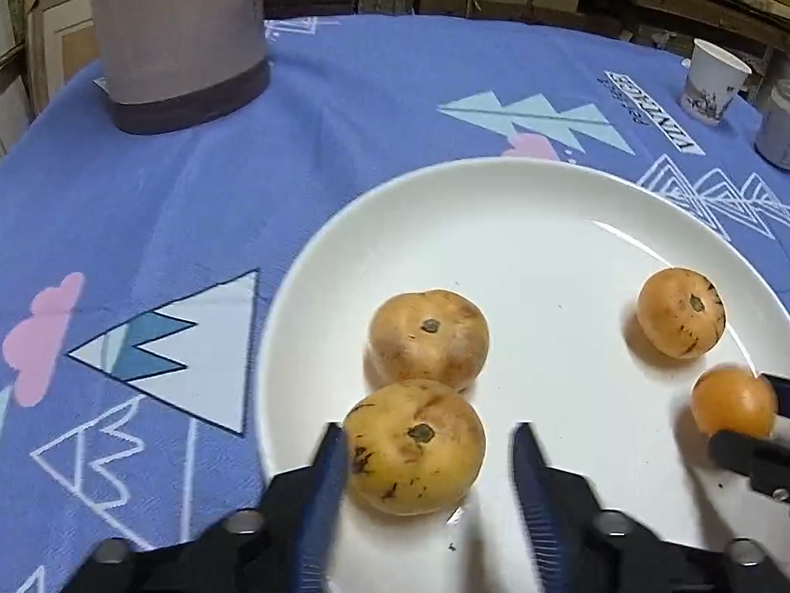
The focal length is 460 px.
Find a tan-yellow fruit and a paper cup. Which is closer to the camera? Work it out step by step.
Tan-yellow fruit: at (414, 438), depth ≈ 13.1 cm
Paper cup: at (719, 75), depth ≈ 37.3 cm
Comparison: 13.1 < 37.3
Closer to the camera: tan-yellow fruit
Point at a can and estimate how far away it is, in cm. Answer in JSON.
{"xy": [789, 123], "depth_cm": 34.6}
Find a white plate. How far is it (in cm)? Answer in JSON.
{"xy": [551, 249], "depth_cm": 24.0}
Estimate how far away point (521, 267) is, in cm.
23.2
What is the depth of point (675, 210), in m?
0.234
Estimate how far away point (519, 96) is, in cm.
38.0
